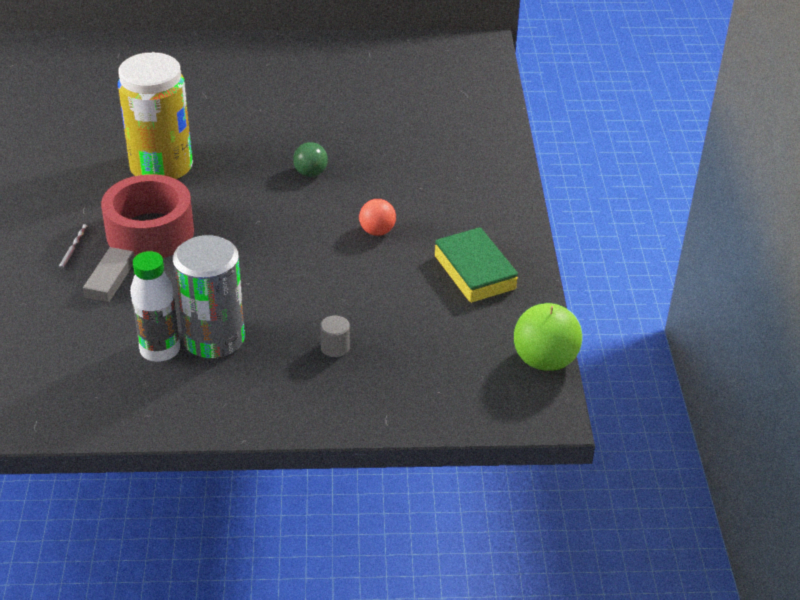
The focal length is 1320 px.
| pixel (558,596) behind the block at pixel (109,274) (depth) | 1.5 ft |
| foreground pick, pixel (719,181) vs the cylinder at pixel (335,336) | The cylinder at pixel (335,336) |
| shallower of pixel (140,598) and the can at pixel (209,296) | The can at pixel (209,296) |
